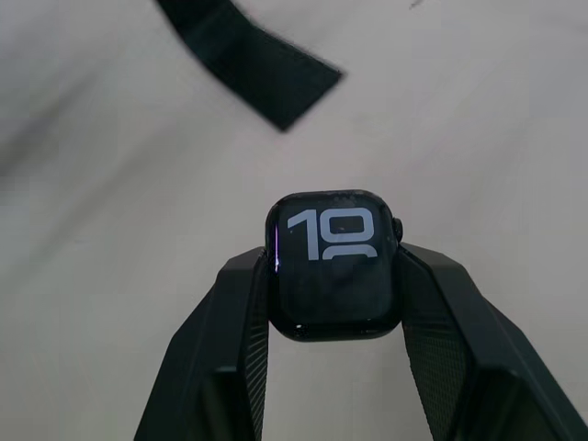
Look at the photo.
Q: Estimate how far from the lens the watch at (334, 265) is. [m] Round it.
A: About 0.09 m.
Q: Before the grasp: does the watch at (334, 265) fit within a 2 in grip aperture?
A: Yes.
